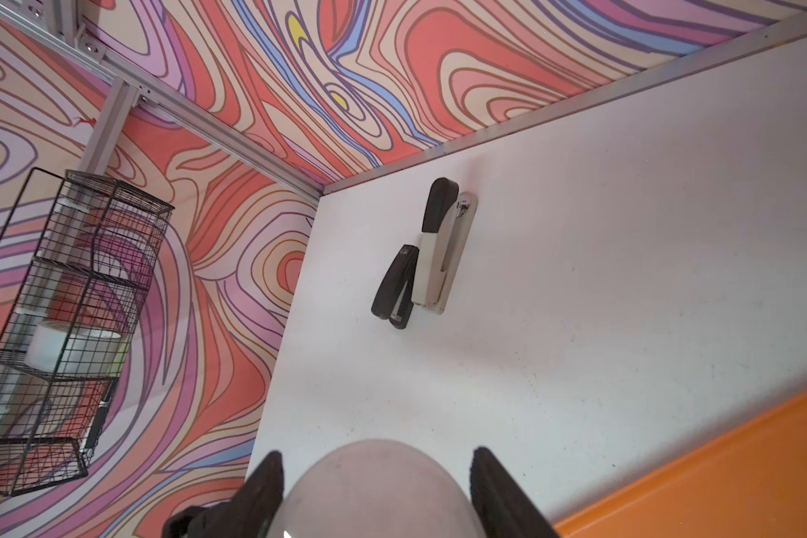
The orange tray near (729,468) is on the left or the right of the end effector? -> right
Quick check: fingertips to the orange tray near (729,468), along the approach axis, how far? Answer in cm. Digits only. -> 7.4
